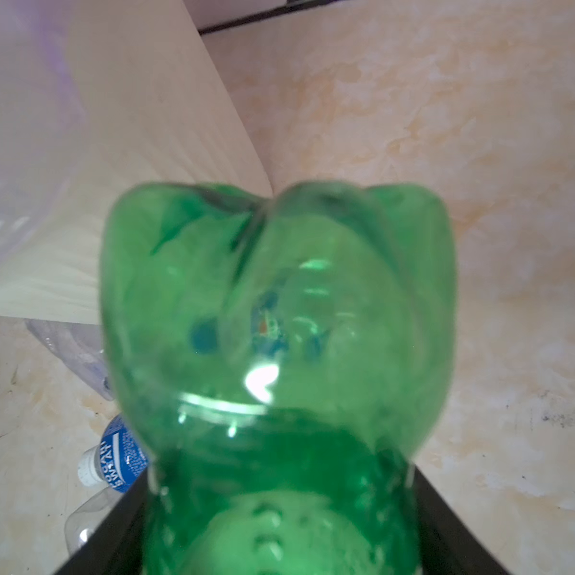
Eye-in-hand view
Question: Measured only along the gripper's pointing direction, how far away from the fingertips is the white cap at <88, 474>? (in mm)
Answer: The approach-axis offset between the TCP and the white cap at <88, 474> is 115 mm.

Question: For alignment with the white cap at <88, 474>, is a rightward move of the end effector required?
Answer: no

